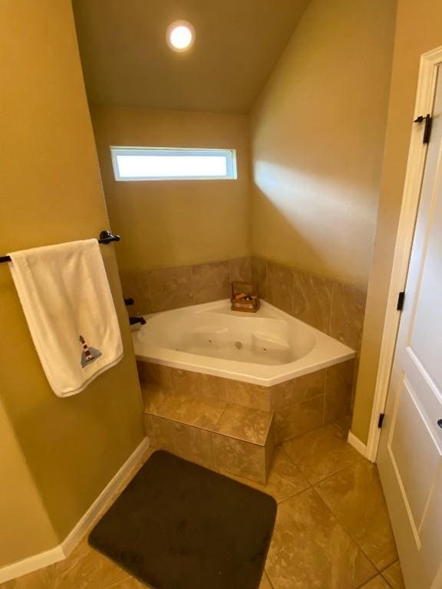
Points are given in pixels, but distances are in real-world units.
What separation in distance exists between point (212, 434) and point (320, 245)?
1.44 metres

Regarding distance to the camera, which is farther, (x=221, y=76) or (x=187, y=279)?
(x=187, y=279)

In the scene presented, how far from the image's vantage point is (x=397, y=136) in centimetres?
113

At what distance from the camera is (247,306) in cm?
265

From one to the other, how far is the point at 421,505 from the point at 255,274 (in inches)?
82.8

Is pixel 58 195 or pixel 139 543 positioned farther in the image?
pixel 139 543

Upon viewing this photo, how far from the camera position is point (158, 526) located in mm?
1349

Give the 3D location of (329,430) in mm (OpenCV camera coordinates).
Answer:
(736, 924, 1817)

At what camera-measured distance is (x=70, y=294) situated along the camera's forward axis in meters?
1.08

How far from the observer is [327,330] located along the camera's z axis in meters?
1.98

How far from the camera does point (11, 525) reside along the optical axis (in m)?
1.12

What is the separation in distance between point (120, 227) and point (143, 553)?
7.08ft

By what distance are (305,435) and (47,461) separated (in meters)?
1.48

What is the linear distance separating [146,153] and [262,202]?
1107 millimetres

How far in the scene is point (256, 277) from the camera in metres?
2.81

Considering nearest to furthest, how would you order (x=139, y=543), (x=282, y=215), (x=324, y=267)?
(x=139, y=543) < (x=324, y=267) < (x=282, y=215)

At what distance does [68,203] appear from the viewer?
109 centimetres

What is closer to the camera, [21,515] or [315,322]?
[21,515]

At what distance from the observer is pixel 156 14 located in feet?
5.19

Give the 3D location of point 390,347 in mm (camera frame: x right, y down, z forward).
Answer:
(828, 256, 1306)

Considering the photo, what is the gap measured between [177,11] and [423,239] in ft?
6.17

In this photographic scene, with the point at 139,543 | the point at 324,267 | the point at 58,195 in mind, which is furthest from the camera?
the point at 324,267

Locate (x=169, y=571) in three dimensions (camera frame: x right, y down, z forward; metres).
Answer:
(-0.22, 1.21, 1.17)
